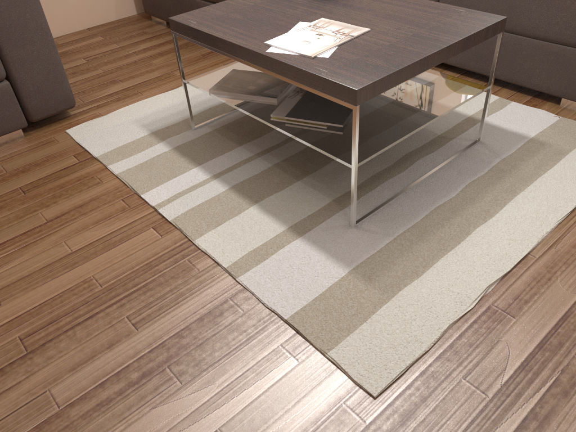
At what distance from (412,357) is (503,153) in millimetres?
1184

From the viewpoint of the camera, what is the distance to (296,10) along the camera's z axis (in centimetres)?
215

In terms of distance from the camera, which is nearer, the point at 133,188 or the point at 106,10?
the point at 133,188

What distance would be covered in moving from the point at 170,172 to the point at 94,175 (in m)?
0.36

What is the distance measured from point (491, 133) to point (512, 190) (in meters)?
0.46

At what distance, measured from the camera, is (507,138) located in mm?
2278

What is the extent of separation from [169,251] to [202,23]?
0.97 metres

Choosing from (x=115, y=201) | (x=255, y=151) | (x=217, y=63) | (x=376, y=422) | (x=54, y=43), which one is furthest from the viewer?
(x=217, y=63)

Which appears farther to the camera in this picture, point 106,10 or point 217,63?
point 106,10

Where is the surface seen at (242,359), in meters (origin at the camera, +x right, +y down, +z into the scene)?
(-0.13, 0.42, 1.45)

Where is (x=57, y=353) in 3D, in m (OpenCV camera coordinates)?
(-0.70, 0.42, 1.51)

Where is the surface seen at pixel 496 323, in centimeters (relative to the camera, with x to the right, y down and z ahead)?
(62, 32, 149)

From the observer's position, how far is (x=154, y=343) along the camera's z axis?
151cm

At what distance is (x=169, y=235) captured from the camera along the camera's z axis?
190cm

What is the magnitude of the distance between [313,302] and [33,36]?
6.28 ft

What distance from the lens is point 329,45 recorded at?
1788mm

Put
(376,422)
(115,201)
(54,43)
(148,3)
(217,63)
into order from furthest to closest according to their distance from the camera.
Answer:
(148,3)
(217,63)
(54,43)
(115,201)
(376,422)

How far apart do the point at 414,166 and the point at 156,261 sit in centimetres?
114

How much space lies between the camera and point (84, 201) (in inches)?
83.2

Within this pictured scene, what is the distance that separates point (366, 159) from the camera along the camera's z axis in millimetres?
1741

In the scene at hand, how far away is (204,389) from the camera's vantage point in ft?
4.53

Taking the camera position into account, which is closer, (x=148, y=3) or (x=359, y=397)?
(x=359, y=397)

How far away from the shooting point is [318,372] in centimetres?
140
